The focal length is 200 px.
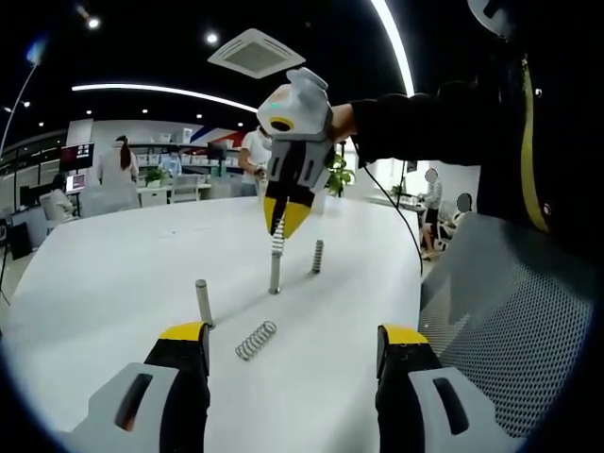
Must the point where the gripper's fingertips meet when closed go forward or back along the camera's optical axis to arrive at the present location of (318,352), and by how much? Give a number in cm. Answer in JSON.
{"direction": "forward", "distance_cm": 5.9}

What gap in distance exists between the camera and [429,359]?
0.207ft

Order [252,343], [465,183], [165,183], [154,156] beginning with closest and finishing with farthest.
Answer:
[252,343], [165,183], [465,183], [154,156]

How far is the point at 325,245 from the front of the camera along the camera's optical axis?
51.0cm

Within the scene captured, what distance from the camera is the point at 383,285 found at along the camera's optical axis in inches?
12.64

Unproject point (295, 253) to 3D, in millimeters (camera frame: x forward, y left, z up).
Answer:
(440, 6, -42)

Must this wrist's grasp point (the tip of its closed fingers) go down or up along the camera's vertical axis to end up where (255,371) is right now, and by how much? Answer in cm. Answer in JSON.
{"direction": "down", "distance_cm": 6.3}

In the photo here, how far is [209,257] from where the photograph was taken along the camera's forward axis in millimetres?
370

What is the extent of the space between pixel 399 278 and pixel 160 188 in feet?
10.670

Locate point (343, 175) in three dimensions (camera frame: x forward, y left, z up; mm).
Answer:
(943, -220, 293)

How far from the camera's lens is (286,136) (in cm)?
23.0

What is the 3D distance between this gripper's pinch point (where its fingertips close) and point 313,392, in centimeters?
7.4

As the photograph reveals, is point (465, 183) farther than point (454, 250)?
Yes

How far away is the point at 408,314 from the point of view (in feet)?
0.774

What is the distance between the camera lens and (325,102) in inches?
7.19

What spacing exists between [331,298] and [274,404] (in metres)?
0.180

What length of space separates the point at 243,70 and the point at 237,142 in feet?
12.699

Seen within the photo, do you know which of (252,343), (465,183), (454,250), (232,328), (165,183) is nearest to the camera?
(252,343)

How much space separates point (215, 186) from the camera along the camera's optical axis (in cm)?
286.1

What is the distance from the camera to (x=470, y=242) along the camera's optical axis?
23.2cm

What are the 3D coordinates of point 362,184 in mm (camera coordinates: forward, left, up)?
(4391, -1497, 1158)

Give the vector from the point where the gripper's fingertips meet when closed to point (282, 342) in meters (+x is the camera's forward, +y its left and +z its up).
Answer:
(0.071, 0.020, -0.054)

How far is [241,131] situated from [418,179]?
5.219m

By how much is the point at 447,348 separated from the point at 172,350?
249 mm

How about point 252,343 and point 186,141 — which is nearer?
point 252,343

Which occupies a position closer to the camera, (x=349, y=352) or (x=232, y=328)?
(x=349, y=352)

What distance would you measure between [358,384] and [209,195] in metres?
3.267
